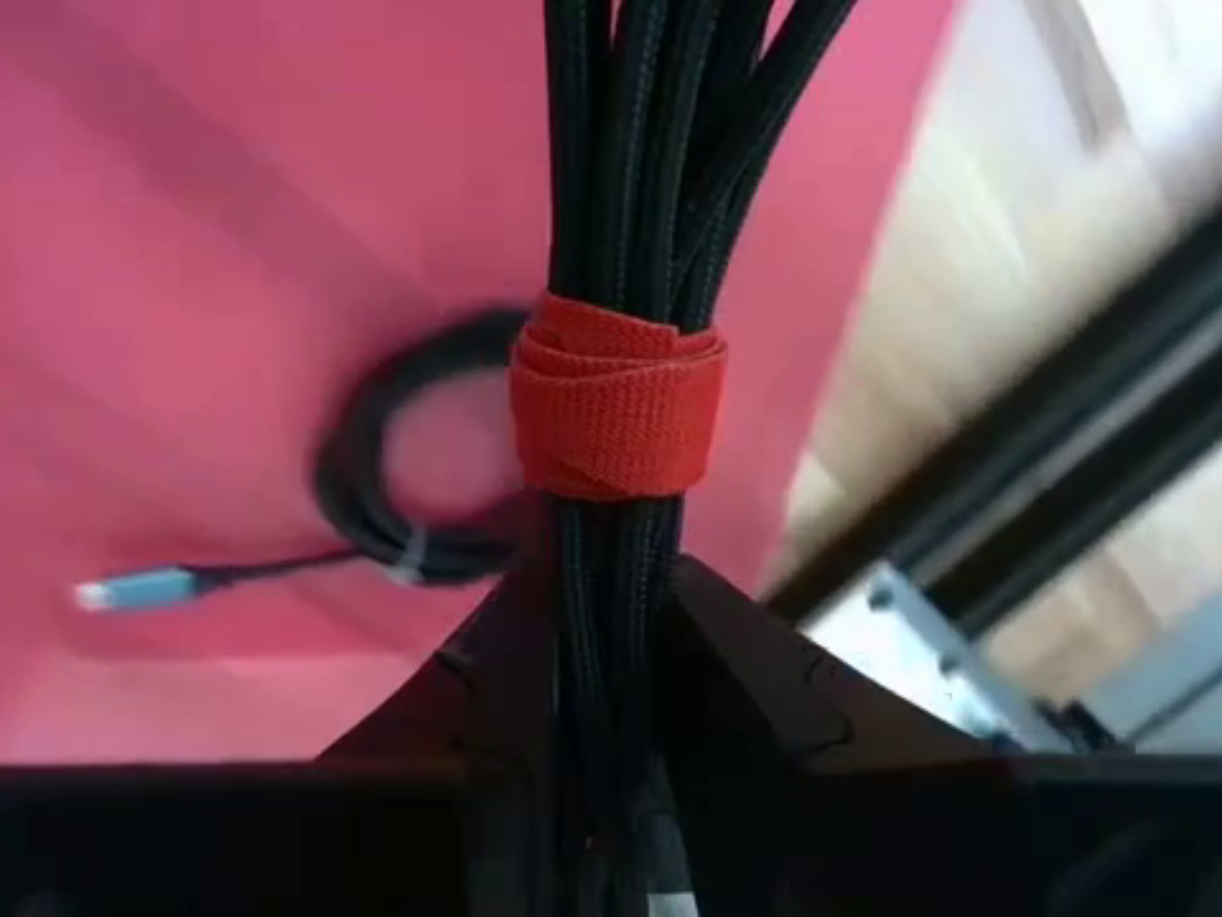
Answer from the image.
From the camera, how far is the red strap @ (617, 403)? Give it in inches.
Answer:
Around 3.1in.
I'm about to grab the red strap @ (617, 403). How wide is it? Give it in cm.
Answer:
Something like 2.1cm.
